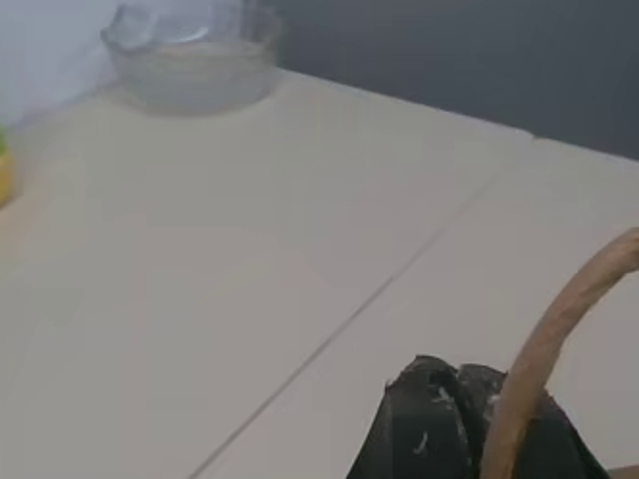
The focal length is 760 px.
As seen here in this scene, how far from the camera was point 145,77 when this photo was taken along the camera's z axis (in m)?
0.69

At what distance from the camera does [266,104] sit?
2.403ft

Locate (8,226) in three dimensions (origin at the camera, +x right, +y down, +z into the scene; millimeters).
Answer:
(-216, -8, 556)

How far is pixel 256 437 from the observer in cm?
37.2

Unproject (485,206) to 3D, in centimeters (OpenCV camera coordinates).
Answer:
(12.3, -2.4, 56.0)

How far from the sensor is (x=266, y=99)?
0.75m

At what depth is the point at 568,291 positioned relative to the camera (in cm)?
7.2

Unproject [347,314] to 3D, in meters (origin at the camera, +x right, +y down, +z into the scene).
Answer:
(0.017, 0.045, 0.455)

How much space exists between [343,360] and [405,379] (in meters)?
0.34

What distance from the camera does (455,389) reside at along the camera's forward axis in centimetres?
7.8

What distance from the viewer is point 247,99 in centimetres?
72.7

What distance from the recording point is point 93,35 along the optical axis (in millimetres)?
741

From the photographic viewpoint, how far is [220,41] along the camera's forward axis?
78.7cm
